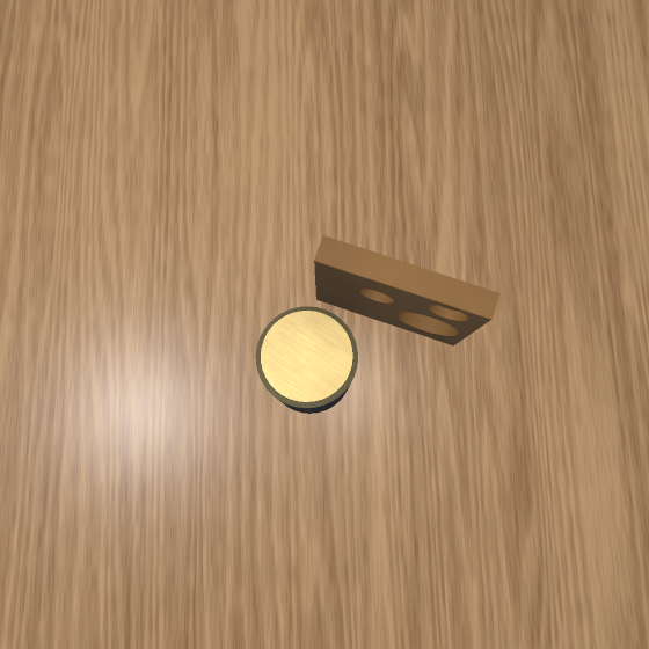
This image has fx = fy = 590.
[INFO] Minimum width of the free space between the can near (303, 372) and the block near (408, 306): 1.1 inches
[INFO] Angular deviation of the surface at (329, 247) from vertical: 90 degrees
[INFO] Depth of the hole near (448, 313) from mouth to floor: 0.3 inches
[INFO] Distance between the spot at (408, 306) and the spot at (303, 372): 3.9 inches
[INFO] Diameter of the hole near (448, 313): 1.2 inches
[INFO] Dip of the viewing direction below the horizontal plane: 79 degrees
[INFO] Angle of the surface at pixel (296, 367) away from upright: 90 degrees
